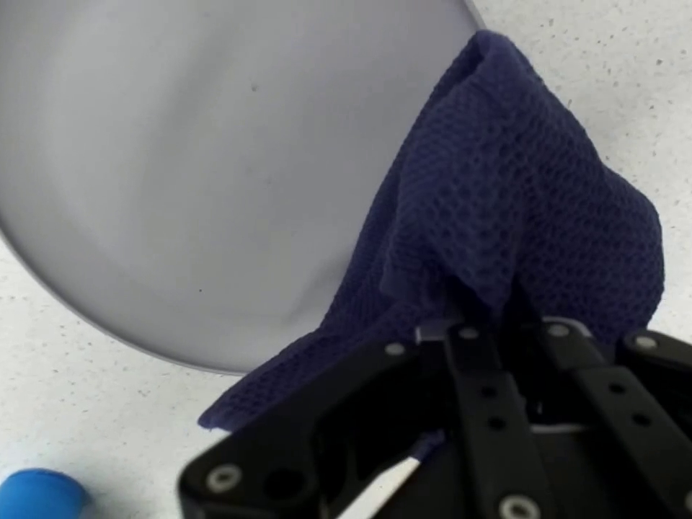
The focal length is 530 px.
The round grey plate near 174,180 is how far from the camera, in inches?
11.1in.
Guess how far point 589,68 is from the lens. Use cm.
25.3cm.
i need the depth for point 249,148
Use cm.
27.3cm.
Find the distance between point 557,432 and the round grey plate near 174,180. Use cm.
24.1cm.
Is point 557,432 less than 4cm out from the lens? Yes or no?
No.
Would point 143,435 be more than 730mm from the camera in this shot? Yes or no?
No.
